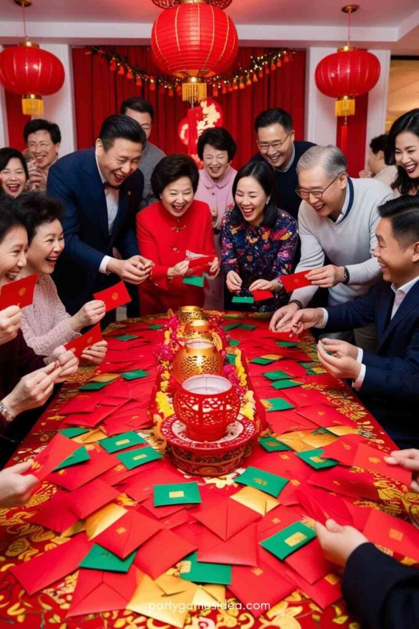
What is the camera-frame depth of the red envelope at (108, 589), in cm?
74.2
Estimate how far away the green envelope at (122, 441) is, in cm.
114.5
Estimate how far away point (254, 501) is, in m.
0.93
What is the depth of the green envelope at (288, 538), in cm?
83.0
